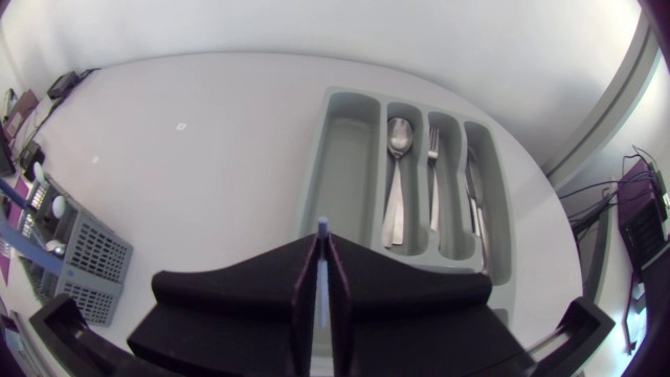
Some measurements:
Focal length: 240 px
Looking at this photo, what's the depth of the surface at (184, 127)?
Answer:
~37.0 centimeters
Determine whether the surface at (402, 308) is positioned farther from the camera than the surface at (506, 235).
Answer:
No
Tell me the distance from the camera to the surface at (438, 60).
Answer:
~45.7 centimeters
does the surface at (321, 153) sit further than 70 centimeters away from the lens
Answer:
No
Where along the depth axis is the surface at (427, 74), counting from the camera?
Answer:
~49.7 centimeters
